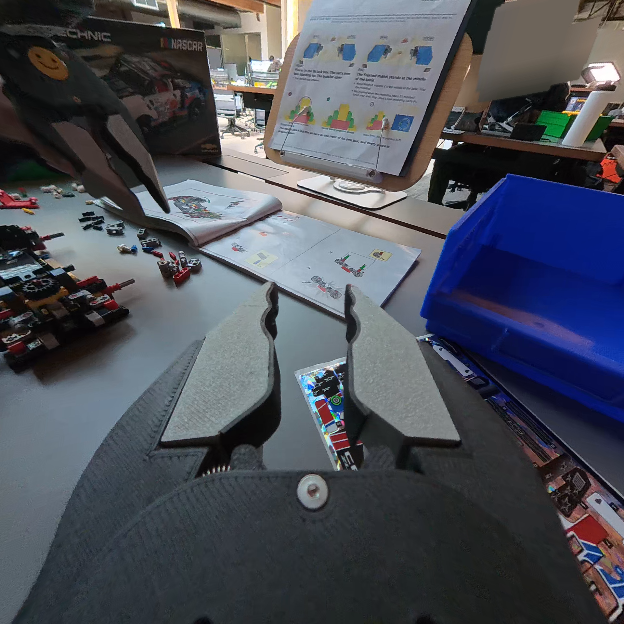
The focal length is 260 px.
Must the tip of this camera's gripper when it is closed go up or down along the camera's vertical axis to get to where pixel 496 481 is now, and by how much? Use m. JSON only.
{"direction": "down", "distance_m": 0.050}

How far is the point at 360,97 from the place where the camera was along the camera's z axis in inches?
17.94

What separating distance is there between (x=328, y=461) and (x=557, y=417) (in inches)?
7.11

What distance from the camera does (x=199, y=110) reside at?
0.725 m

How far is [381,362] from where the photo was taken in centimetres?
8.5

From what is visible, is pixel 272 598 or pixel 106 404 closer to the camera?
pixel 272 598

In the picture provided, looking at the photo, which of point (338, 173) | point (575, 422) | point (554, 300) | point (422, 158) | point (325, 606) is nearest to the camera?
point (325, 606)

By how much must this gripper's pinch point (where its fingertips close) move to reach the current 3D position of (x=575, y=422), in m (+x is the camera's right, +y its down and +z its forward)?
(0.199, 0.097, 0.045)

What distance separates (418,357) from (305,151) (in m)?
0.530

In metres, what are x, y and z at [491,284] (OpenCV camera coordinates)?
(0.229, -0.035, 0.334)

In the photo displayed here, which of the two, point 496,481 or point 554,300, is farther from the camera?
point 554,300

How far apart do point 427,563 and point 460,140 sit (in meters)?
1.711

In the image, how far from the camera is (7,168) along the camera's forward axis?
26.2 centimetres

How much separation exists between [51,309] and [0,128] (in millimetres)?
178

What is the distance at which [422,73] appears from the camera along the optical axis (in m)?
0.412

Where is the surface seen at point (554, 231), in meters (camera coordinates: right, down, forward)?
(0.338, -0.112, 0.365)

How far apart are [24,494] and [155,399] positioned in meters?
0.156

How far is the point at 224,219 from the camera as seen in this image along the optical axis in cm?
39.6

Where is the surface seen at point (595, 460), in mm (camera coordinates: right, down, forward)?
(191, 100, 177)

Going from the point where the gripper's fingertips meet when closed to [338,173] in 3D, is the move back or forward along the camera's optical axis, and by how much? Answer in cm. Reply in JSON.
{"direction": "forward", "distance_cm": 32.2}

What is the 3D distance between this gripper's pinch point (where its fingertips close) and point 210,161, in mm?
768

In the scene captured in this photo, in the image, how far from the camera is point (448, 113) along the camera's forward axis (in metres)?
0.404

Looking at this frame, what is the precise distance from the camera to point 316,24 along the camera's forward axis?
482mm

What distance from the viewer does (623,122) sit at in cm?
234.2

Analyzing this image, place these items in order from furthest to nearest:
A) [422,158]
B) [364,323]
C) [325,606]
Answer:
1. [422,158]
2. [364,323]
3. [325,606]

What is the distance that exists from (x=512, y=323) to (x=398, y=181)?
33.4 cm
